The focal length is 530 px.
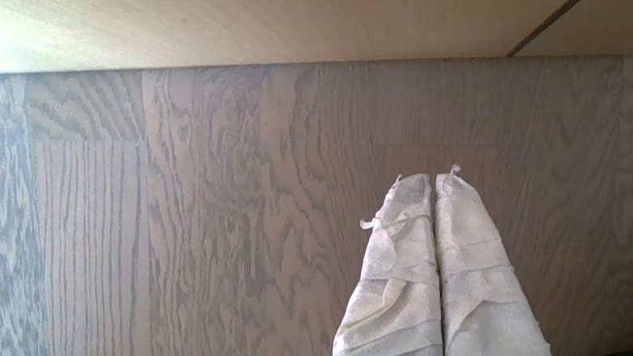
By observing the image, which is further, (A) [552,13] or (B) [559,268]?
(B) [559,268]

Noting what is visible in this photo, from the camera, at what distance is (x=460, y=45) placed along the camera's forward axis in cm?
46.4

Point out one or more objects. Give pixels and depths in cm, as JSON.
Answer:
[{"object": "floor", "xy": [102, 244], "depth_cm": 61.0}]

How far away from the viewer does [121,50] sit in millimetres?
475

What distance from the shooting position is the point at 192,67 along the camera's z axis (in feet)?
1.907

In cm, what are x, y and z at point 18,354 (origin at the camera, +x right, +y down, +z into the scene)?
(-34.3, 20.6, 63.5)

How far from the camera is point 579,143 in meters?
0.528

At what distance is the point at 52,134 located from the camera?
0.611 meters

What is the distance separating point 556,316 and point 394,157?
24.9 cm

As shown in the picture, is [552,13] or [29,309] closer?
[552,13]

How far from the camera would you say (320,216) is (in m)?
0.570

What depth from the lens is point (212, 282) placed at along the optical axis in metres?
0.592

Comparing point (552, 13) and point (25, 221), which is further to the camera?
point (25, 221)

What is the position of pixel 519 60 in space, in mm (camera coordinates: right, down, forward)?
(210, -121, 533)

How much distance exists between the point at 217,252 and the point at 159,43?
0.235 meters

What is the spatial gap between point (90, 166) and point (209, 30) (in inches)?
10.97

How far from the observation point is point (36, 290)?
0.626 meters

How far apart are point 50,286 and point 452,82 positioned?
1.643 ft
